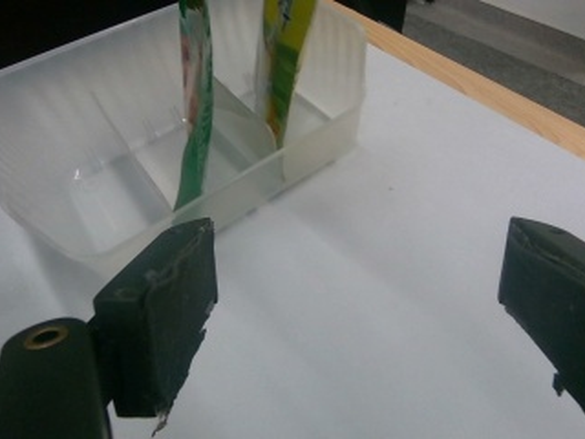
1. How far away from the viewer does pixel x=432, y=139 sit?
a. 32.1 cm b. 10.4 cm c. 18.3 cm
a
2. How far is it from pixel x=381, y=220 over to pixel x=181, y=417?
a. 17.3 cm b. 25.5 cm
a
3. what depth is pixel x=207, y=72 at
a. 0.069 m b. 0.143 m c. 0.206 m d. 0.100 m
c
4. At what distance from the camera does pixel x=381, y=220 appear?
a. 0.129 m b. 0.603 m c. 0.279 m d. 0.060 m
c
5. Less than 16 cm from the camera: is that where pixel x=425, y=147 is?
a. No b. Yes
a
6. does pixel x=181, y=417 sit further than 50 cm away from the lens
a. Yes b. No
b
